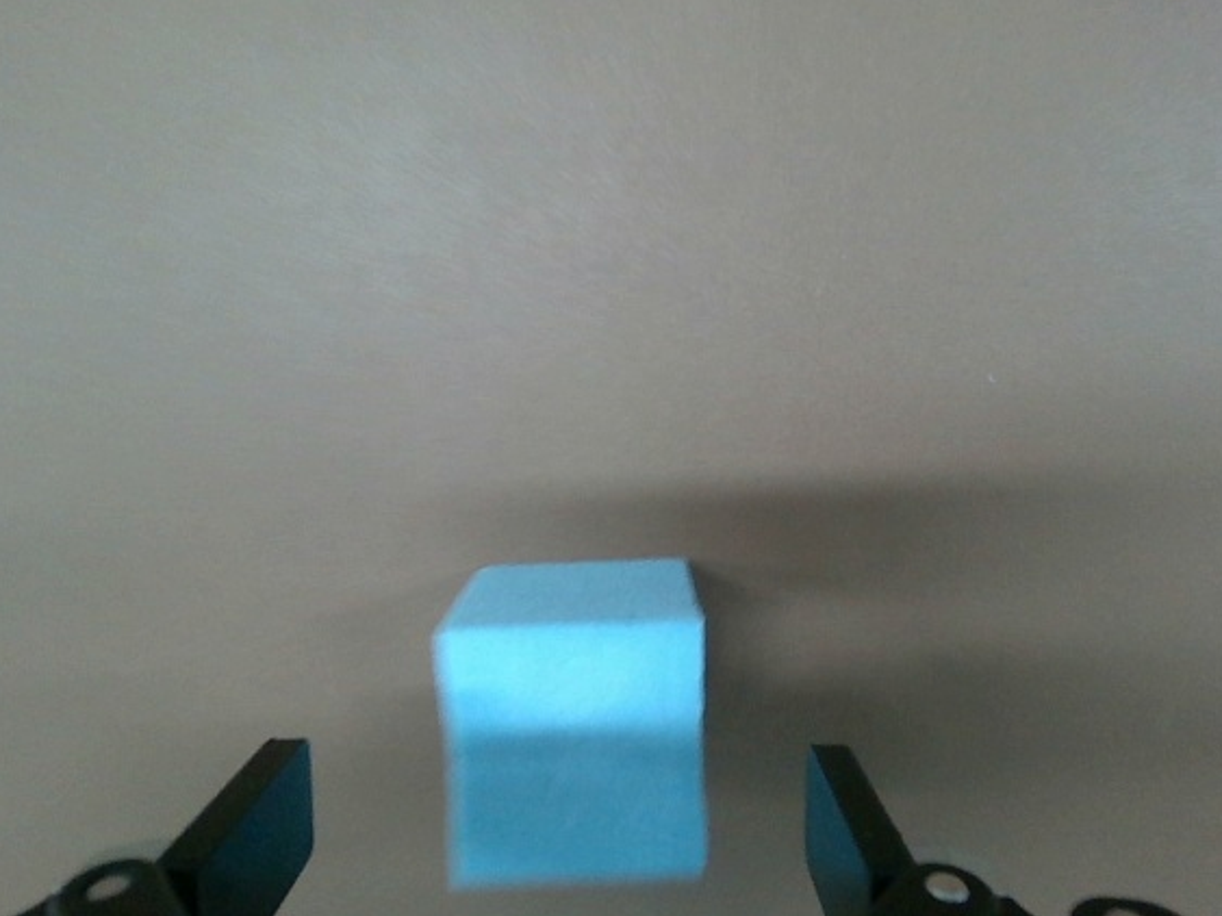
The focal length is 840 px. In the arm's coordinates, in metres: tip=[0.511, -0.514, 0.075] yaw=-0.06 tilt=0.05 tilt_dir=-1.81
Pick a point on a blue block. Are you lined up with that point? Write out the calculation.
Blue block: at (567, 660)
Spot straight below the gripper: (565, 730)
Gap right in the picture: about 0.001 m
Gap up in the picture: about 0.015 m
Picture right, in the arm's axes = (cos(yaw), sin(yaw)) = (cos(-0.06), sin(-0.06)) = (0.998, -0.060)
Picture up, in the arm's axes = (-sin(yaw), cos(yaw)) = (0.060, 0.998)
Move = gap right * picture right + gap up * picture up = 0.001 * (0.998, -0.060) + 0.015 * (0.060, 0.998) = (0.002, 0.015) m
Goal = tip + move = (0.511, -0.514) + (0.002, 0.015) = (0.513, -0.499) m
Distance to move = sqrt(0.002^2 + 0.015^2) = 0.015 m
Lined up (within 0.02 m)? 0.015 < 0.02, so yes
